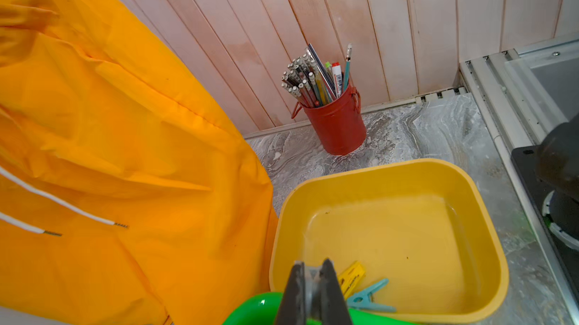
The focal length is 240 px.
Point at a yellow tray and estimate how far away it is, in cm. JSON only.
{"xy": [383, 169], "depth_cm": 32.6}
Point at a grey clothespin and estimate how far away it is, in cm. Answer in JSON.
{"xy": [312, 279], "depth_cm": 8.6}
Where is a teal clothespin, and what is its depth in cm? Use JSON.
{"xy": [368, 298], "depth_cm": 28.0}
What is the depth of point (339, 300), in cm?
7.2
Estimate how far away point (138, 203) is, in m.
0.35
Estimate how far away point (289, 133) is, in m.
0.56
